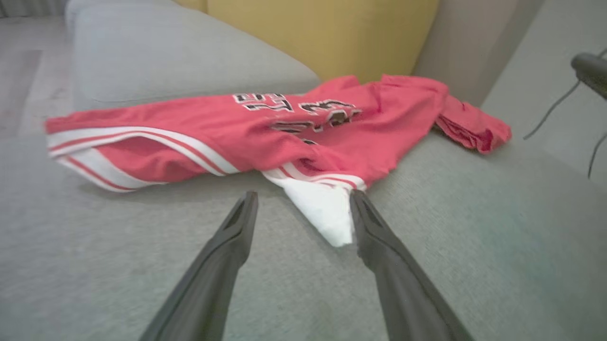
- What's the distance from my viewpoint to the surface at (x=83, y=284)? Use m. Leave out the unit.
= 0.123
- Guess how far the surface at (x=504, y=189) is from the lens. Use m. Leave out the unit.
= 0.267
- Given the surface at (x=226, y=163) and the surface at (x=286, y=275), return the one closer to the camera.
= surface at (x=286, y=275)
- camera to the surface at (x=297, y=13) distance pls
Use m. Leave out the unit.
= 0.718
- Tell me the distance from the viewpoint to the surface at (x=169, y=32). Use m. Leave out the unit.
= 0.629
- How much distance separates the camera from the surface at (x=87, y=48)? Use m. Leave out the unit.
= 0.528
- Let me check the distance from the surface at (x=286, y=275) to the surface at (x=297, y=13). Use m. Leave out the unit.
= 0.819
